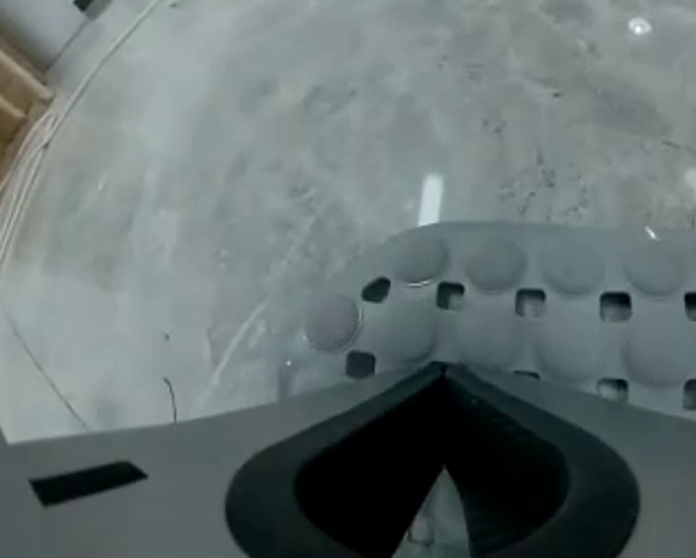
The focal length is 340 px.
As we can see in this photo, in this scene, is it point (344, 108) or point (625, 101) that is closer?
point (625, 101)

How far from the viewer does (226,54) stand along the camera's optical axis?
264mm

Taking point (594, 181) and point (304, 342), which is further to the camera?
point (304, 342)

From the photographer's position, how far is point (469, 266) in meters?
0.121

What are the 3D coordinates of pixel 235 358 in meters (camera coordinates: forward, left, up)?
(0.168, 0.053, -0.038)

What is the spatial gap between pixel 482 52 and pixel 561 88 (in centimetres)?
5.0

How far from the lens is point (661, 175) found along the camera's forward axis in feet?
0.293

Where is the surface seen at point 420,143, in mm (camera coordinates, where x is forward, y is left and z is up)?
(146, -32, 62)

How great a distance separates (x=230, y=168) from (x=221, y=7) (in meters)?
0.271

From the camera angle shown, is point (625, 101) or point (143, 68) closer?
point (625, 101)

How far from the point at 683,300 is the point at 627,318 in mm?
24

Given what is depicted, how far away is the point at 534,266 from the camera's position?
111 millimetres

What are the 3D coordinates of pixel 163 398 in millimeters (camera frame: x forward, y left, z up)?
(187, 102, -67)

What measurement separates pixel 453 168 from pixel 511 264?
50 millimetres

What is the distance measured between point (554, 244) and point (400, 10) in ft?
0.615

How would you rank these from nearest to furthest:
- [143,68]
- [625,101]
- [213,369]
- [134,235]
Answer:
[625,101] < [213,369] < [134,235] < [143,68]

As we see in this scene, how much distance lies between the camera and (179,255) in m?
0.208

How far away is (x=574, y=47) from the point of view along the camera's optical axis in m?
0.116

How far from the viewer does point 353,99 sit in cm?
17.3

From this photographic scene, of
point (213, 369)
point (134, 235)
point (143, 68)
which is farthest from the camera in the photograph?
point (143, 68)

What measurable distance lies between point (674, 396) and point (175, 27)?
0.584 m

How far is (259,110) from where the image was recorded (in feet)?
0.693

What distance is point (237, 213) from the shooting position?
0.629ft
